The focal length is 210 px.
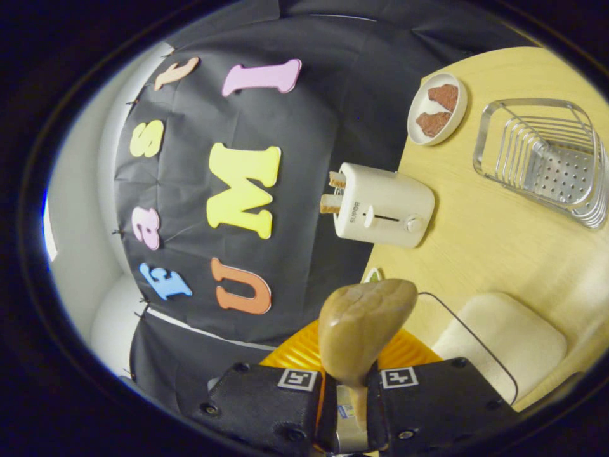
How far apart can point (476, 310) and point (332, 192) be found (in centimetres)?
59.0

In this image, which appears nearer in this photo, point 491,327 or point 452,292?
point 491,327

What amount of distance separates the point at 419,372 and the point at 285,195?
2.331ft

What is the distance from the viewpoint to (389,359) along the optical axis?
7.5cm

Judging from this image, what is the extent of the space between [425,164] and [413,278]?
27.5 centimetres

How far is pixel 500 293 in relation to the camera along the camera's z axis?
0.137 meters

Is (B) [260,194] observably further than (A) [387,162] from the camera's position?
Yes

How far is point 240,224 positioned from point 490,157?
822 mm

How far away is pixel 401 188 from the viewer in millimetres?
307

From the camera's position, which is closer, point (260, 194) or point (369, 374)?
point (369, 374)

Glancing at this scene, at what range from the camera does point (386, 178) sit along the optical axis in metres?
0.318

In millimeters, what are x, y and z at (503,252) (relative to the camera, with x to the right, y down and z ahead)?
(220, 31, 150)

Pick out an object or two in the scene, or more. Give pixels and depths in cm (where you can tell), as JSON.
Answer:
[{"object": "wire chopstick holder", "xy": [547, 158]}, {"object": "white toaster", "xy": [382, 203], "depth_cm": 30.9}]

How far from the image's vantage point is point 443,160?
30.1cm

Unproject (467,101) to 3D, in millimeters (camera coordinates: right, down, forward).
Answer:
(255, -255, 200)

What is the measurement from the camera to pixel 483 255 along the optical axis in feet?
0.604

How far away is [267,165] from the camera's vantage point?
27.45 inches

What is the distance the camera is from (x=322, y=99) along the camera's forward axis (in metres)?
0.551
